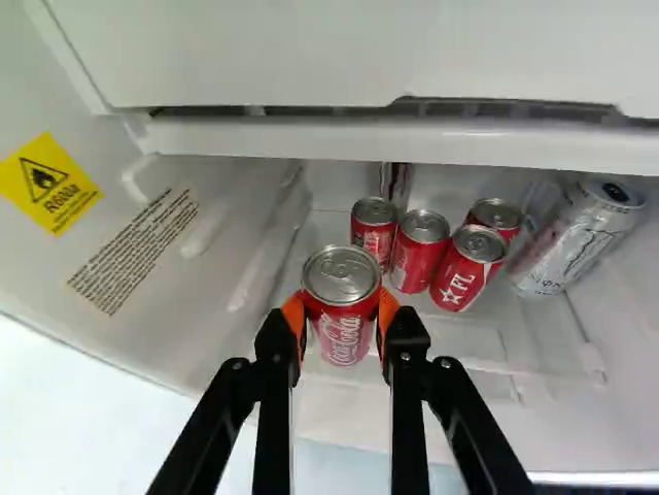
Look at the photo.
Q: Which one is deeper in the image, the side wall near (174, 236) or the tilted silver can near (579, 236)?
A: The tilted silver can lies farther out.
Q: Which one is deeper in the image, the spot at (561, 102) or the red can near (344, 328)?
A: The red can near (344, 328) lies farther out.
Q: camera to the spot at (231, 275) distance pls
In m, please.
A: 0.240m or so.
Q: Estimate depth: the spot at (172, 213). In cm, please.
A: 16.4cm.
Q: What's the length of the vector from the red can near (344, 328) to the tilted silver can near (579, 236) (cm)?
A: Roughly 25.0cm.
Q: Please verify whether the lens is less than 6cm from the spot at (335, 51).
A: no
